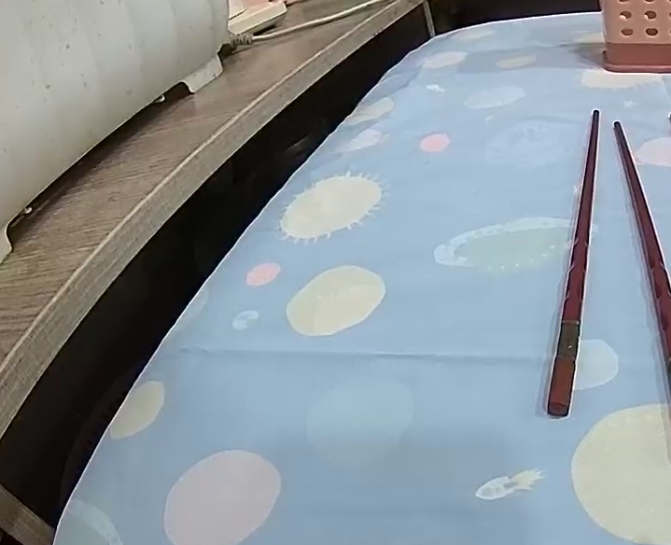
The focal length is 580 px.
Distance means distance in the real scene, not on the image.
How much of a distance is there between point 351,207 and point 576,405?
0.192 meters

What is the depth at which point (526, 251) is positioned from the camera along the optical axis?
0.246m

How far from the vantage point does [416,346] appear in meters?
0.223

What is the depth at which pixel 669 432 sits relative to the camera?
151 millimetres

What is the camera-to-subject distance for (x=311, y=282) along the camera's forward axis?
0.287 meters

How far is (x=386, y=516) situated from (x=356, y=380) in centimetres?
6.4

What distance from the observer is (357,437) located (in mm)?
198

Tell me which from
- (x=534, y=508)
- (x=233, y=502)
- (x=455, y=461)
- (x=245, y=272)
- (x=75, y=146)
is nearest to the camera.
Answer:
(x=534, y=508)

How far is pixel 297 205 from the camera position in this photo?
36.1 centimetres

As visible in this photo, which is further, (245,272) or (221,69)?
(221,69)

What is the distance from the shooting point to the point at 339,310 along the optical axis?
0.853 ft

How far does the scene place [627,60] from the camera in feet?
1.283

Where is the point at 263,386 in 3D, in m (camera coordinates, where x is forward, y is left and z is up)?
(0.238, 0.031, -0.047)

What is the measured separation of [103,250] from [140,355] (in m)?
0.449

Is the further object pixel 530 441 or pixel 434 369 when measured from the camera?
pixel 434 369

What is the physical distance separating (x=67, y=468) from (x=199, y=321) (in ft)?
1.251

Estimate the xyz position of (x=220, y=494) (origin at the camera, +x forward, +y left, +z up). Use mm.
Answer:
(201, 46, -79)
